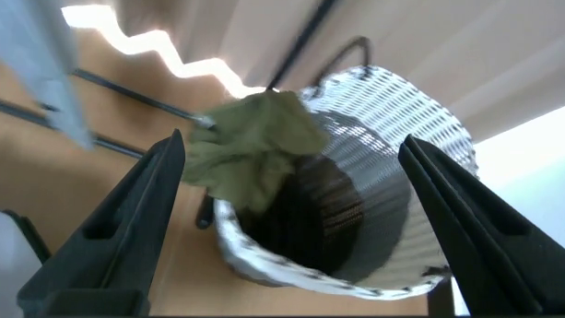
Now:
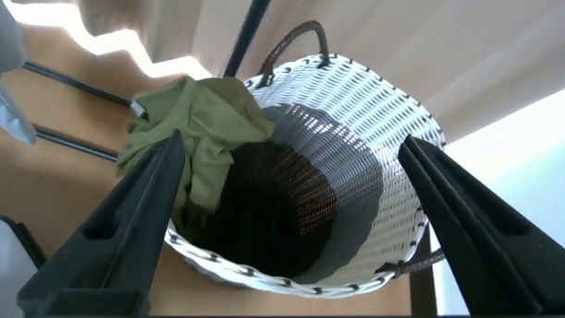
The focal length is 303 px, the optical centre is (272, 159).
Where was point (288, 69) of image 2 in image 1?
[337, 82]
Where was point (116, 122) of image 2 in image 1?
[146, 121]
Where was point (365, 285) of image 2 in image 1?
[416, 288]
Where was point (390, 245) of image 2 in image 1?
[431, 249]
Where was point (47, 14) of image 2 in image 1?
[81, 15]
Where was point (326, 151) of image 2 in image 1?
[354, 156]
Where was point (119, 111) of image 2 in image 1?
[148, 111]
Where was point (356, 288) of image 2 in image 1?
[408, 290]
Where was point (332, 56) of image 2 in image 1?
[374, 69]
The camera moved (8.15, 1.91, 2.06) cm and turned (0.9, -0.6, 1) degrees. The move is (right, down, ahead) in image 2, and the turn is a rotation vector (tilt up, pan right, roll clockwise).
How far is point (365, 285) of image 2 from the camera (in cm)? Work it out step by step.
Match in image 1: (416, 288)
Lens distortion: small
Without the rotation = (416, 288) rotated by (-0.9, 0.6, -1) degrees = (423, 292)
Parallax in x = 423 − 365 = 58 px
Pixels from centre = 423 − 272 = 151 px
Depth = (focal length × move right − pixels from centre × move ahead) ÷ parallax = (303 × 8.15 − 151 × 2.06) ÷ 58 = (2469.45 − 311.06) ÷ 58 = 2158.39 ÷ 58 = 37.2 cm
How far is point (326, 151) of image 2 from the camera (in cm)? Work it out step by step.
Match in image 1: (354, 156)
Lens distortion: small
Without the rotation = (354, 156) rotated by (-0.9, 0.6, -1) degrees = (357, 159)
Parallax in x = 357 − 326 = 31 px
Pixels from centre = 357 − 272 = 85 px
Depth = (focal length × move right − pixels from centre × move ahead) ÷ parallax = (303 × 8.15 − 85 × 2.06) ÷ 31 = (2469.45 − 175.1) ÷ 31 = 2294.35 ÷ 31 = 74.0 cm
